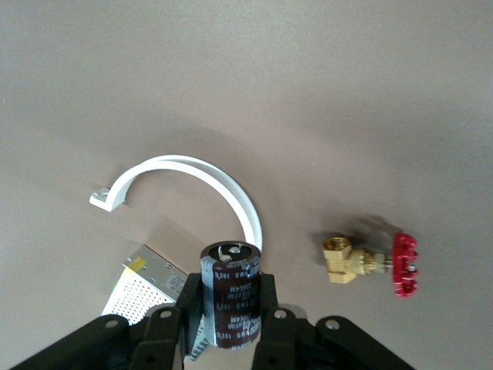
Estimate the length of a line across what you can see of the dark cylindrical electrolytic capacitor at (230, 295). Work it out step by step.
Actual span ≈ 5.2 cm
Edge pixels: (230, 241), (230, 348)
Apparent span = 348 − 241 = 107 px
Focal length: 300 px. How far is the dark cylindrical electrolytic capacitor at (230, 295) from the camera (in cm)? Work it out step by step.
Depth = focal length × actual span / apparent span = 300 × 5.2 / 107 = 14.6 cm
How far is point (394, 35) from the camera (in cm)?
20.7
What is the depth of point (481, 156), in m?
0.219
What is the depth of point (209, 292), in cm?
14.4
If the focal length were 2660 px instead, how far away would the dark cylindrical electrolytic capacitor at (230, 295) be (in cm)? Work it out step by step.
Depth = focal length × actual span / apparent span = 2660 × 5.2 / 107 = 129.3 cm
